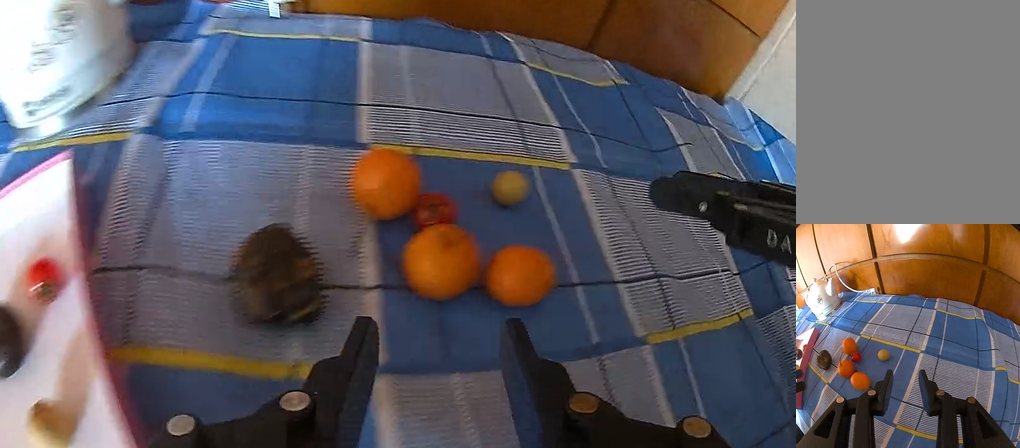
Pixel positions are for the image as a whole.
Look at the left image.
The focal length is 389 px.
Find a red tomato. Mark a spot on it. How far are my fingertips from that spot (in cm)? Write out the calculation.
Where the fingertips would meet: at (436, 326), depth ≈ 13.1 cm
Red tomato: at (434, 209), depth ≈ 22.3 cm
Ahead = object depth - fingertip depth = 22.3 - 13.1 = 9.2 cm
Right of the fingertips ≈ -0.1 cm
Down from the fingertips ≈ -4.4 cm
Straight-line distance = √(ahead² + right² + down²) = √(9.2² + (-0.1)² + (-4.4)²) = 10.2 cm
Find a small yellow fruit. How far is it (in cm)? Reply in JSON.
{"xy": [510, 187], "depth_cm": 25.9}
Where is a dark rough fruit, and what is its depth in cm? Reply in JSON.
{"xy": [277, 276], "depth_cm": 16.7}
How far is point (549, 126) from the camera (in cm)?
33.7
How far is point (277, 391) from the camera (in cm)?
15.8
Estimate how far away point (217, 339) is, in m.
0.162
